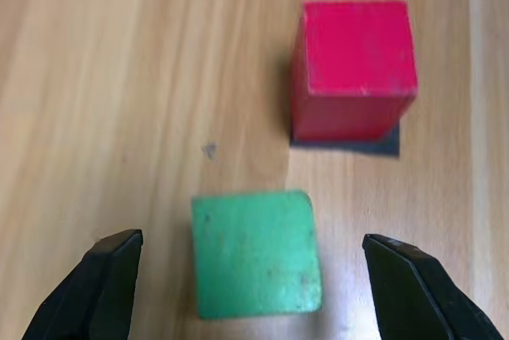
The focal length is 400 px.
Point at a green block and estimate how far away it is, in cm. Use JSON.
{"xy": [257, 252], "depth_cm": 11.9}
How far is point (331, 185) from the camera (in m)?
0.163
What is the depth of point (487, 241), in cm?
15.4
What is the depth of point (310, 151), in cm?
16.8
